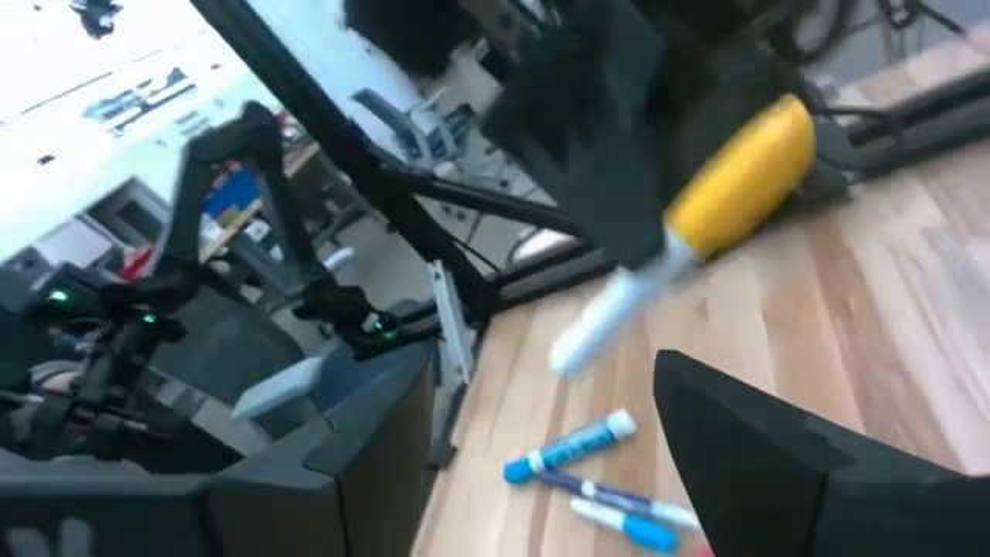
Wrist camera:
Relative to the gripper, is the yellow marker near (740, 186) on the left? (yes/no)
no
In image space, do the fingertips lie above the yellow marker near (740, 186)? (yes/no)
no
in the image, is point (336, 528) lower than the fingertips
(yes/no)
yes
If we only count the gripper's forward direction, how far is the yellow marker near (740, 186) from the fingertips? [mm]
21 millimetres
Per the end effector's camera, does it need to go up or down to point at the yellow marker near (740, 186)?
up
